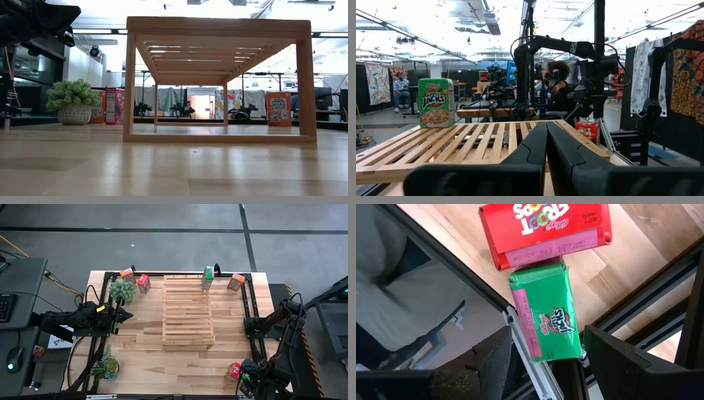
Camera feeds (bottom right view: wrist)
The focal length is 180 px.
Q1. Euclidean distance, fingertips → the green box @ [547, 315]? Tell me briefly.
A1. Around 2.1 centimetres to the green box @ [547, 315].

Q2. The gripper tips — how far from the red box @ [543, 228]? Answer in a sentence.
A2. I estimate 6.1 centimetres.

